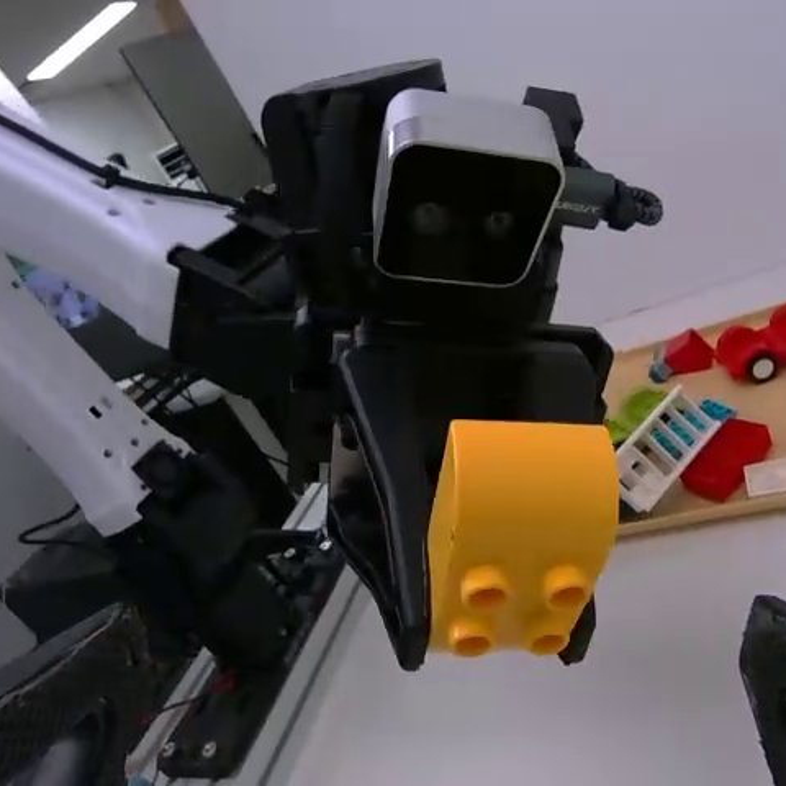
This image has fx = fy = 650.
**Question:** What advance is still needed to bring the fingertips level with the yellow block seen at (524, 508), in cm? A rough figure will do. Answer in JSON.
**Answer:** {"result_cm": 2}

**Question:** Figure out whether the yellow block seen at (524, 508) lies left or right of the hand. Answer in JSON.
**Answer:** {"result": "right"}

